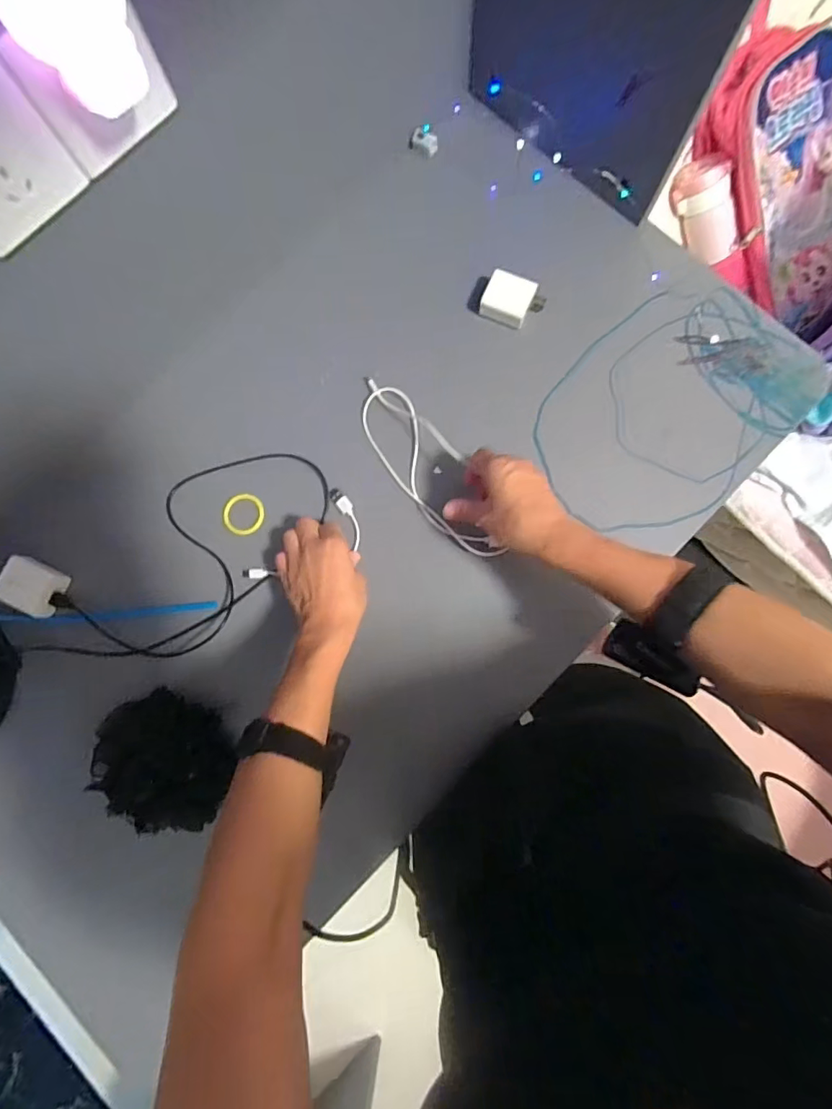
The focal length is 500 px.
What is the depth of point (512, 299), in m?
0.52
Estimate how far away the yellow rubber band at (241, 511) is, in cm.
53.2
